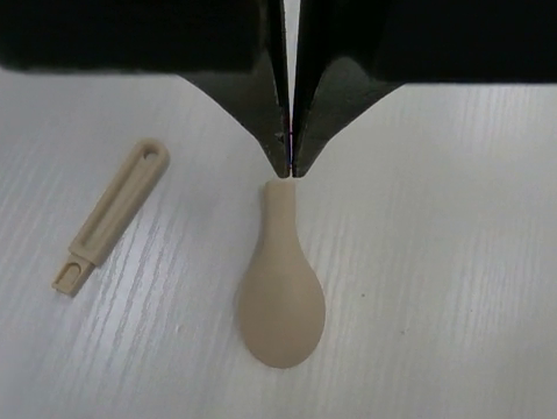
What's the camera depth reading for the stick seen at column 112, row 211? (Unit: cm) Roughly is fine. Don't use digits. nineteen centimetres
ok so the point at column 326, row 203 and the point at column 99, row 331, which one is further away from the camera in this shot the point at column 326, row 203
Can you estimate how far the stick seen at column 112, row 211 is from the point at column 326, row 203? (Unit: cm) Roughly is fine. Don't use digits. nine centimetres
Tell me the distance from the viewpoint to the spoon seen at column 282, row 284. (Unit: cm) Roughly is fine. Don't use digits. eighteen centimetres
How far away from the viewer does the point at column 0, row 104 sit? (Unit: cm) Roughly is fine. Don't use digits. twenty centimetres
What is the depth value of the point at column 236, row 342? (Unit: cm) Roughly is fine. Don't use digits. eighteen centimetres
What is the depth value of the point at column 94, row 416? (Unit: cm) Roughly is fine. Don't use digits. sixteen centimetres
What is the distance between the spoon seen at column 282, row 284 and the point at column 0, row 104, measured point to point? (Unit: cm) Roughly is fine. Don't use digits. fifteen centimetres
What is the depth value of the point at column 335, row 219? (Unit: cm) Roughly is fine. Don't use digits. twenty centimetres
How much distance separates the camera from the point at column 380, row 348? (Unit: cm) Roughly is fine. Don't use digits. eighteen centimetres
